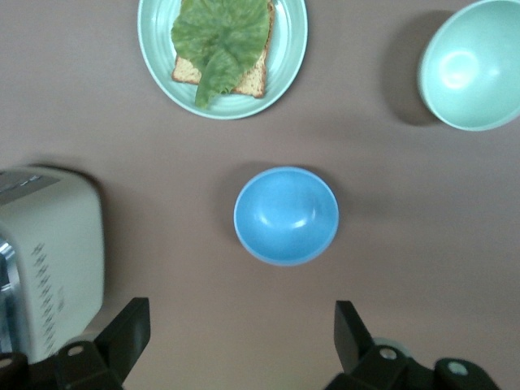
To line the hand up with the blue bowl seen at column 286, row 207, how far left or right, and how far up or down? Reply in plain English.
The sideways and vertical offset from the gripper's axis to the blue bowl seen at column 286, row 207 is 4.4 cm to the right and 2.4 cm up.
How much farther forward along the gripper's pointing direction is the blue bowl seen at column 286, row 207 than the fingertips? Reply in plain English.
Along the tool axis, the blue bowl seen at column 286, row 207 sits beyond the tool tip by 28.8 cm.
